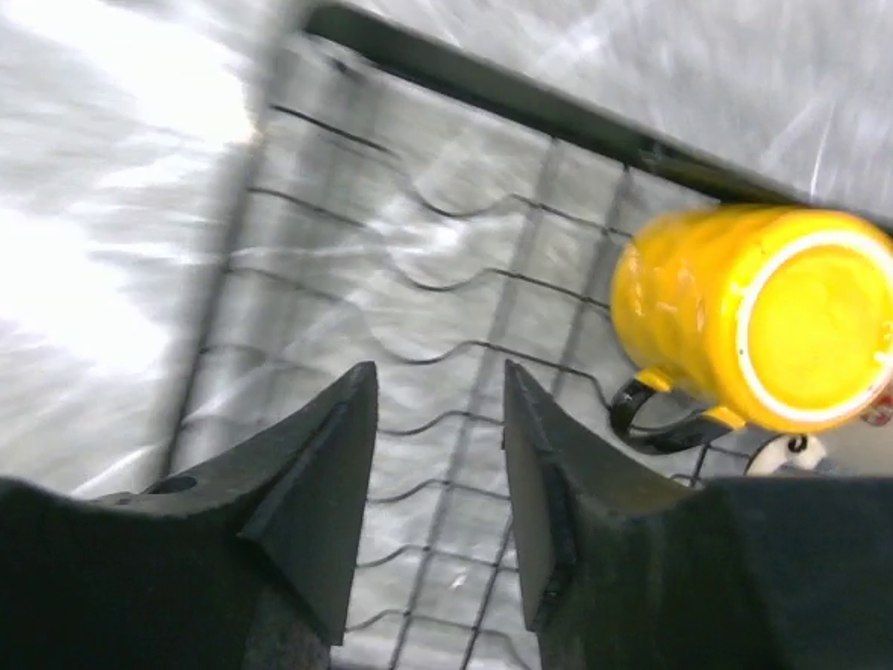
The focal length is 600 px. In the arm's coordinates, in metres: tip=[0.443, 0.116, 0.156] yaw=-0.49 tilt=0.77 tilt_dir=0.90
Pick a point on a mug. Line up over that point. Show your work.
Mug: at (769, 313)
Spot straight below the gripper: (399, 306)
Gap right in the picture ≈ 0.121 m
Gap up in the picture ≈ 0.008 m
Picture right, in the arm's axes = (cos(yaw), sin(yaw)) = (cos(-0.49), sin(-0.49)) = (0.882, -0.471)
Picture up, in the arm's axes = (-sin(yaw), cos(yaw)) = (0.471, 0.882)
Move = gap right · picture right + gap up · picture up = 0.121 · (0.882, -0.471) + 0.008 · (0.471, 0.882) = (0.110, -0.050) m
Target = tip + move = (0.443, 0.116) + (0.110, -0.050) = (0.553, 0.066) m
Distance to move = √(0.110² + (-0.050)²) = 0.121 m
Lined up already (within 0.02 m)? 0.121 ≥ 0.02, so no
